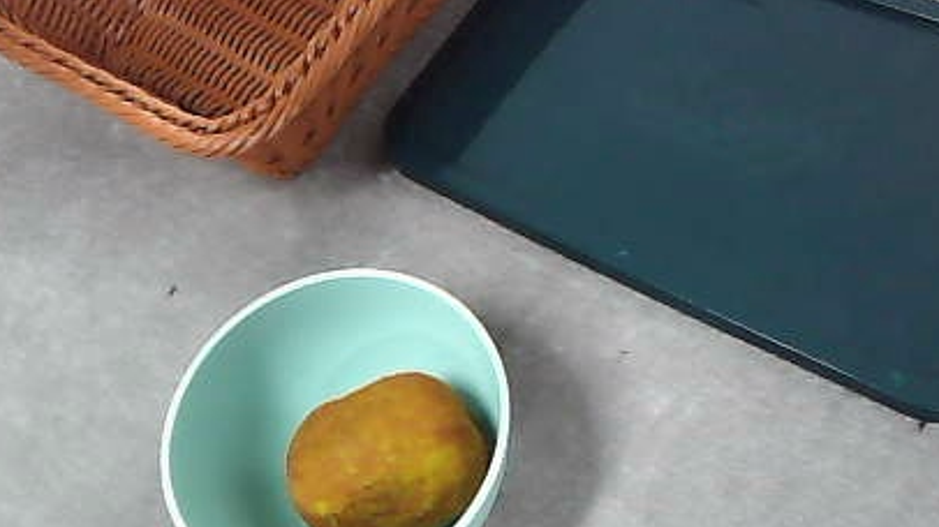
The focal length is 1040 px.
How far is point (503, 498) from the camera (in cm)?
37.7
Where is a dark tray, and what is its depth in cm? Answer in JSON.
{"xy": [868, 176], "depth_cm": 39.0}
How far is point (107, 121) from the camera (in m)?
0.505
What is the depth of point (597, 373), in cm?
38.7
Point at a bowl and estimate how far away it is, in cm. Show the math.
Pixel: (338, 329)
Endpoints: (163, 435), (507, 435)
Apparent size = 507 − 163 = 344 px
Physical size ≈ 11.9 cm
Depth = focal length × physical size ÷ apparent size = 1040 × 11.9 ÷ 344 = 36.0 cm
